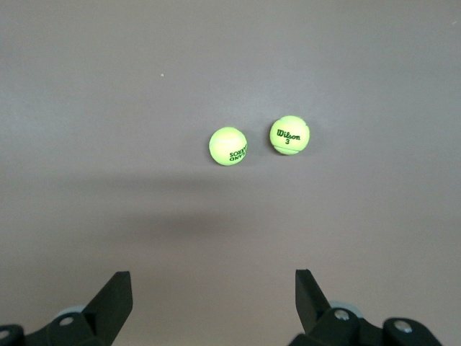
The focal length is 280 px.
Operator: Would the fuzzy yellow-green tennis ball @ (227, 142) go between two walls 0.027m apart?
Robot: No
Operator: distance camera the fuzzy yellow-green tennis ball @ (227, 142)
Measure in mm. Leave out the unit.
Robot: 471
